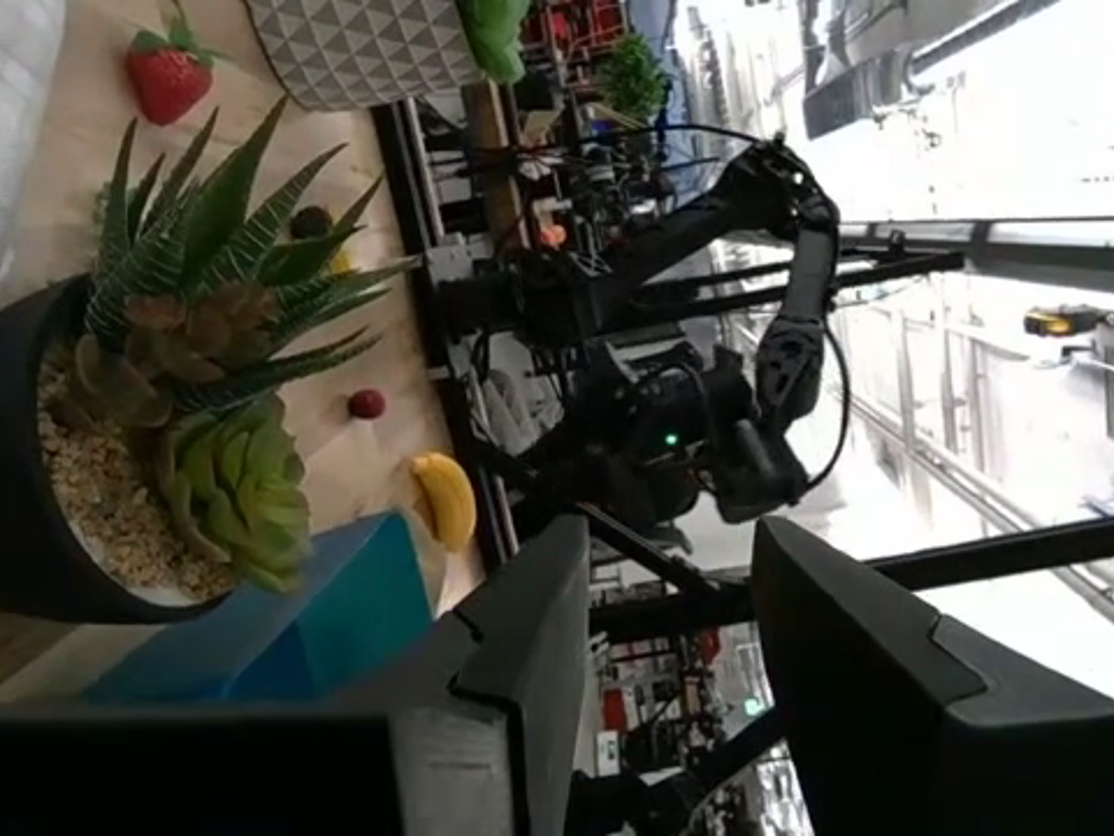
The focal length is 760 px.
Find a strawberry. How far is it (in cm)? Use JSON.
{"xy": [170, 66], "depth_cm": 32.9}
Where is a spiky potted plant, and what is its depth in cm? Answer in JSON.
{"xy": [112, 500], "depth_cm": 19.4}
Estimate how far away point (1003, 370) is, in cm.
347.3
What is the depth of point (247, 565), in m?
0.22
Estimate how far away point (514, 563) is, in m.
0.09
